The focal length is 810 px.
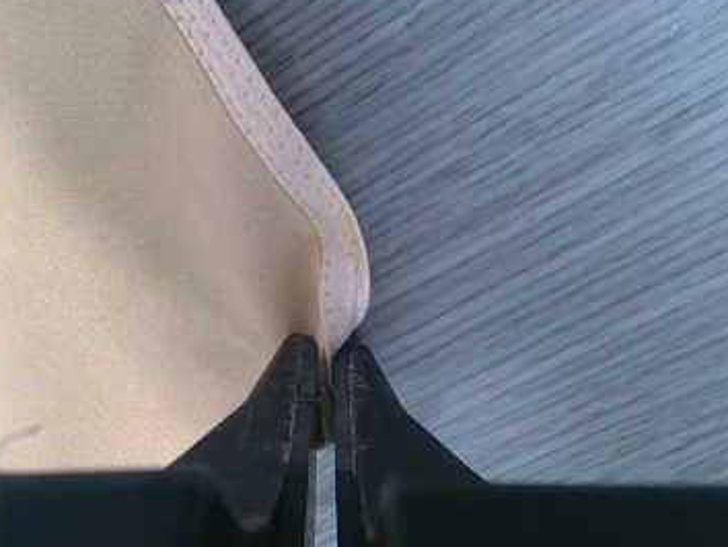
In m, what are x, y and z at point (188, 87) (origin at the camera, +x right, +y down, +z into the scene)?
(-0.029, -0.030, 0.131)

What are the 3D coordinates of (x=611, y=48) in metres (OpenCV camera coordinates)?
(0.039, -0.035, 0.127)

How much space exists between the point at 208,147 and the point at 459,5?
1.85 inches

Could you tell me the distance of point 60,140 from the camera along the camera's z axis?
0.447ft

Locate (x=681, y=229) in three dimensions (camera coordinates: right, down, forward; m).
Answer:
(0.055, -0.008, 0.140)

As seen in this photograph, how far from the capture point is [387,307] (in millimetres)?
149

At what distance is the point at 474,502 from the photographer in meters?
0.04

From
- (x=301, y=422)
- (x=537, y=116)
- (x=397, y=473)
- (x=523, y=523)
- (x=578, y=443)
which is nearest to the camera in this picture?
(x=523, y=523)

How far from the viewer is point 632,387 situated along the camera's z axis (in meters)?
0.15

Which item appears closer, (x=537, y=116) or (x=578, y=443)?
(x=537, y=116)

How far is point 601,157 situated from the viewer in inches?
5.31

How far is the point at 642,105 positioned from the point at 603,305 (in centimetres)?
3.7

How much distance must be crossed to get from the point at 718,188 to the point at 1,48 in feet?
0.40

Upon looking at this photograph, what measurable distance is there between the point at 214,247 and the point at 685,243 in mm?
83

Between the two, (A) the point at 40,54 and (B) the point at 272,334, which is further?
(B) the point at 272,334

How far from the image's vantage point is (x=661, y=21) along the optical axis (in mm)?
125

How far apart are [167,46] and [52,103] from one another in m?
0.02

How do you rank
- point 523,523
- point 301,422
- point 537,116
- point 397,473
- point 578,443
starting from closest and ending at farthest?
point 523,523, point 397,473, point 301,422, point 537,116, point 578,443

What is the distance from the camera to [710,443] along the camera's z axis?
0.521 feet

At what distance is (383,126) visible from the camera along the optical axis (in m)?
0.13

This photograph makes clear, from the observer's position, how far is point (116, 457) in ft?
0.56

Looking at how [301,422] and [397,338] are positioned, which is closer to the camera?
[301,422]

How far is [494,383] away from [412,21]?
0.07 m
